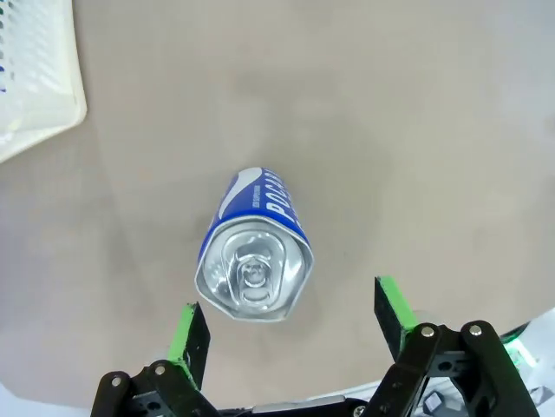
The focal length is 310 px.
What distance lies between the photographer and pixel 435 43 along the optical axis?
8.99 inches

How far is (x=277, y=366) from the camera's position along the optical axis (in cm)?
31.8

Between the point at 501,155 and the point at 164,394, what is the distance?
1.116 feet

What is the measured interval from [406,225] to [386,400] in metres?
0.227

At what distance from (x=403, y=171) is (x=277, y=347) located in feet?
0.705

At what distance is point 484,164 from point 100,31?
1.248 feet

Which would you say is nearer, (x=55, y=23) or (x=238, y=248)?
(x=238, y=248)

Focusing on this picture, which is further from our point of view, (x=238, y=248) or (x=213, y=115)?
(x=213, y=115)

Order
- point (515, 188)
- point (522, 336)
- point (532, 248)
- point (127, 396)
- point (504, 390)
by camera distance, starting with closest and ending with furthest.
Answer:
point (504, 390) → point (127, 396) → point (515, 188) → point (532, 248) → point (522, 336)

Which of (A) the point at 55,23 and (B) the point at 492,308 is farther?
(B) the point at 492,308

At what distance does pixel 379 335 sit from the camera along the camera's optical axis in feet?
1.027

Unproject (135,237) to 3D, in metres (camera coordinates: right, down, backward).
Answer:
(-0.130, 0.022, -0.268)

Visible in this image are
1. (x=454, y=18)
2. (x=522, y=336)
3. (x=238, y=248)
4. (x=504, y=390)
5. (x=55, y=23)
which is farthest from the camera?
(x=522, y=336)

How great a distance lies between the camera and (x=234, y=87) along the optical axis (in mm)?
235

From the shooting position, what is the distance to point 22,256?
0.268 meters

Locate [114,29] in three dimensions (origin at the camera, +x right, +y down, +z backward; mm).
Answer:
(-140, -158, -212)

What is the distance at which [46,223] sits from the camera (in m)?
0.259

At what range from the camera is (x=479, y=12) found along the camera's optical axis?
218 millimetres

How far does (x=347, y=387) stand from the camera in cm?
33.4

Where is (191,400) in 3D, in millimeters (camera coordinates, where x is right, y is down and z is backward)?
(-28, 61, -87)

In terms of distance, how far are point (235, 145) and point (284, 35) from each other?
0.099 metres

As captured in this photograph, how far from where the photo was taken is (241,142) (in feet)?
0.815

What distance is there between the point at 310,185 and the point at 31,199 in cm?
27.8
